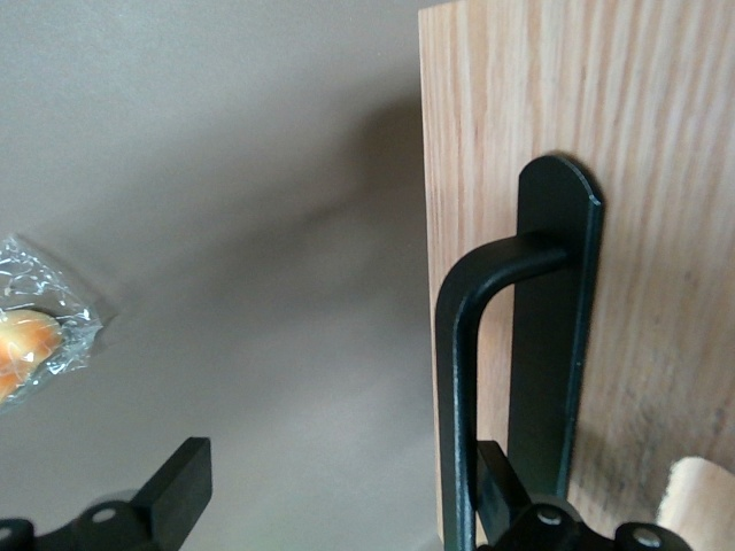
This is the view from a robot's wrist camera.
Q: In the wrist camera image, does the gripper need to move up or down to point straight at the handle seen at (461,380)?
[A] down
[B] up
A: B
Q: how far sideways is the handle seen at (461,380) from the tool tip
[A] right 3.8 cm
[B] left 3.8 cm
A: A
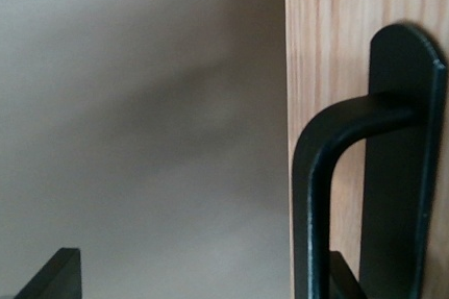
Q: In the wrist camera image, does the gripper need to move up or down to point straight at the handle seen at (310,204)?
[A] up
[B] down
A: A
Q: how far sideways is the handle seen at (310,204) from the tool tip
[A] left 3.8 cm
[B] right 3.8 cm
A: B
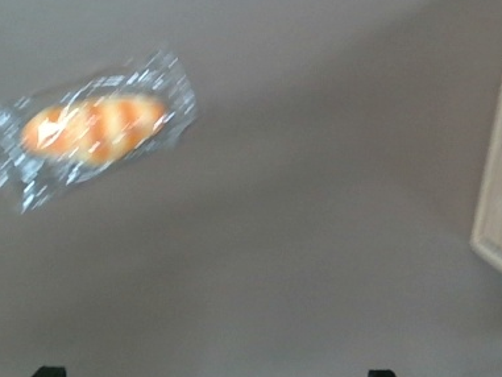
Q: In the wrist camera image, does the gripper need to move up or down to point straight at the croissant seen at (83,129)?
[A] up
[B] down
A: A
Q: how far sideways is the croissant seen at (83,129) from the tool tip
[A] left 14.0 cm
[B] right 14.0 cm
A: A
